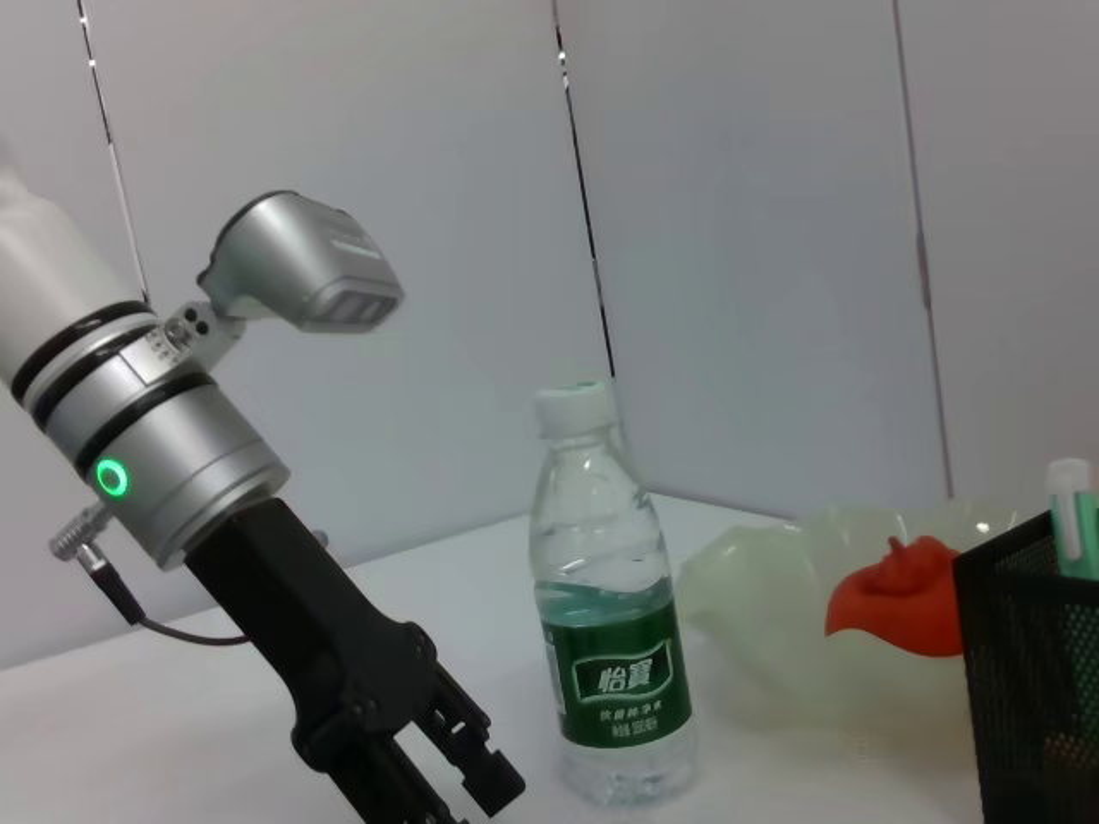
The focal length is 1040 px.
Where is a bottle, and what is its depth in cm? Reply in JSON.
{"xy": [601, 567], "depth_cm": 43.3}
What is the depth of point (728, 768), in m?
0.47
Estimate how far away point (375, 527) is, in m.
0.94
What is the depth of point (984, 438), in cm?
64.4
